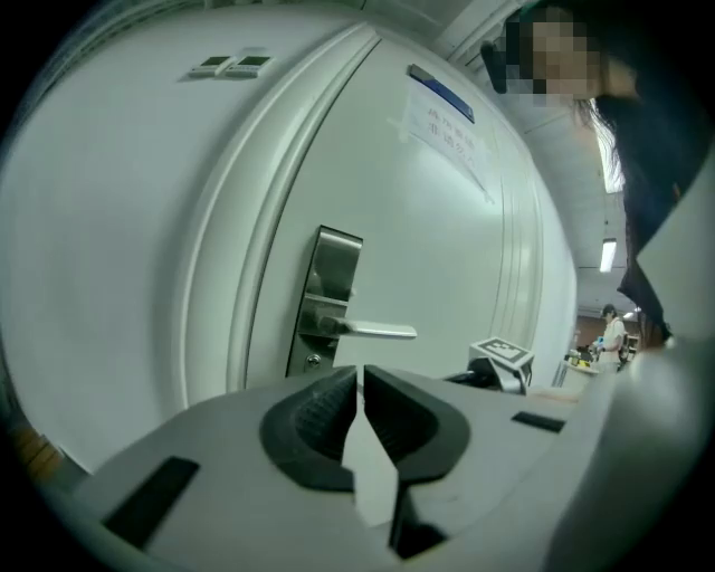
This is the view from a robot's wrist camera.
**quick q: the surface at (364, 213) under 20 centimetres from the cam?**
No

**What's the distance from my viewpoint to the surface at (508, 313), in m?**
0.450 metres

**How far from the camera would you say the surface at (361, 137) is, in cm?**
25.0 centimetres

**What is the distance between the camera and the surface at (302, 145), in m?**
0.216 metres

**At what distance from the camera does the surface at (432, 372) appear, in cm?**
33.0 centimetres

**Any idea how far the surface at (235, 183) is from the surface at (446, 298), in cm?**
41.6 centimetres

